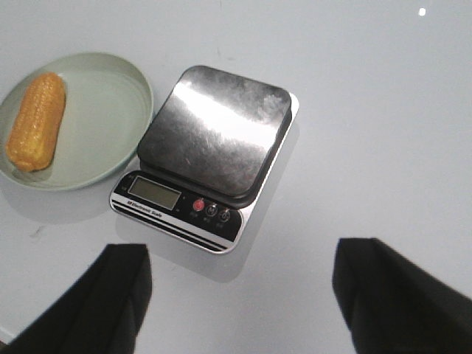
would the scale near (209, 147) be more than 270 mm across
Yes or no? no
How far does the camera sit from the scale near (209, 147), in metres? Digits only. 0.383
